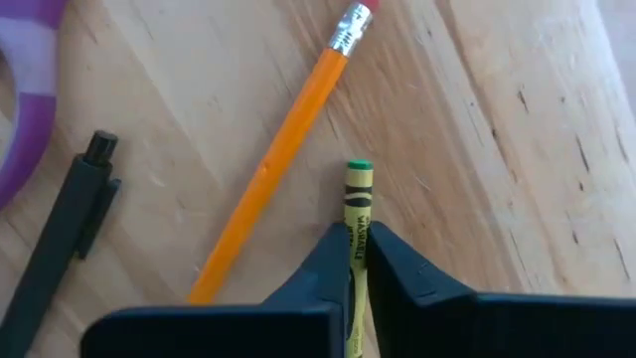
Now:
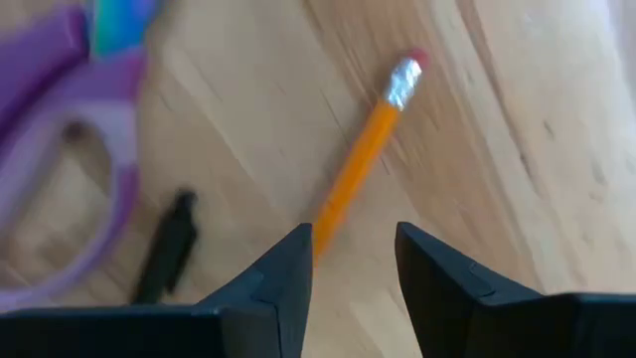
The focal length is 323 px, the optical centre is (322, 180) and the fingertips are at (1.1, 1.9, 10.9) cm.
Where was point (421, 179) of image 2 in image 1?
[375, 147]
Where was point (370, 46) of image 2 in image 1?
out of view
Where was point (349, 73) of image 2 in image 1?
[294, 19]
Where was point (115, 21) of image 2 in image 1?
out of view
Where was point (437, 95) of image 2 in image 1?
[392, 49]
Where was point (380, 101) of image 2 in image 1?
[326, 49]
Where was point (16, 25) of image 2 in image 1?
out of view
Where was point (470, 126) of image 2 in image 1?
[431, 89]
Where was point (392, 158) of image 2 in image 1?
[340, 119]
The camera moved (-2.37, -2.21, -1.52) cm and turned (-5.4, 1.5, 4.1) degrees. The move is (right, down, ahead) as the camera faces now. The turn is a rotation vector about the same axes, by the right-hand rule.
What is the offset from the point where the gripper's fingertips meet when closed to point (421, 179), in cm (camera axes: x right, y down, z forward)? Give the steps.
Same point in image 1: (375, 147)
Lens distortion: small
Corrected for the turn = (375, 147) rotated by (5.4, -1.5, -4.1) degrees = (363, 113)
Disparity in y = 113 - 179 = -66 px
Pixels from centre = 113 - 180 = -67 px
Depth = (focal length * move down - pixels from centre * move ahead) / disparity = (323 * (-2.21) - (-67) * (-1.52)) / (-66) = (-713.83 - 101.84) / (-66) = -815.67 / (-66) = 12.4 cm
Right of the camera = (x - centre x) * depth / focal length = (421 - 322) * 12.4 / 323 = 3.8 cm
Down from the camera = (y - centre y) * depth / focal length = (179 - 180) * 12.4 / 323 = 0.0 cm
Offset = (right, down, depth) - fingertips = (3.8, 0.0, 12.4) - (1.1, 1.9, 10.9) = (2.7, -1.9, 1.5) cm
Between the fingers? no
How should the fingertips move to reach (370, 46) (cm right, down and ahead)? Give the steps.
Same point in image 1: out of view, so can't triangulate
Estimated depth ≈ 10.5 cm
Right of the camera = (x - centre x) * depth / focal length = (370 - 322) * 10.5 / 323 = 1.6 cm
Down from the camera = (y - centre y) * depth / focal length = (46 - 180) * 10.5 / 323 = -4.4 cm
Offset = (right, down, depth) - fingertips = (1.6, -4.4, 10.5) - (1.1, 1.9, 10.9) = (0.5, -6.3, -0.4) cm
Between the fingers? no
